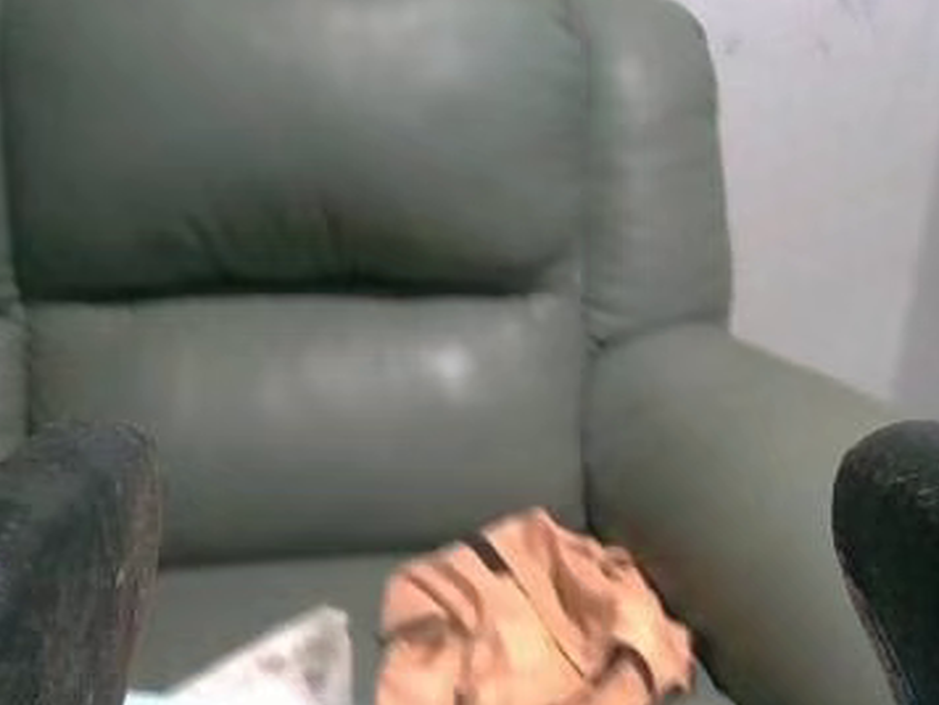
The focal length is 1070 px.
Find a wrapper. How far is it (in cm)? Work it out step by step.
Position in the image: (528, 632)
Endpoints: (384, 605), (695, 649)
Span in pixels = √((695 - 384)² + (649 - 605)²) = 314 px
Actual span ≈ 24.1 cm
Distance from the camera = focal length · actual span / span in pixels = 1070 · 24.1 / 314 = 82.1 cm
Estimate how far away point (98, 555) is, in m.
0.081
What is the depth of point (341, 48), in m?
0.933
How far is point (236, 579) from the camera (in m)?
0.920
